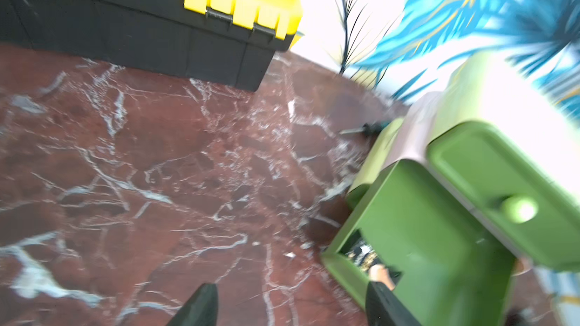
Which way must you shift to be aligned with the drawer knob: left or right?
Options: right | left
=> right
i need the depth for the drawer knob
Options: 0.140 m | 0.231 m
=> 0.231 m
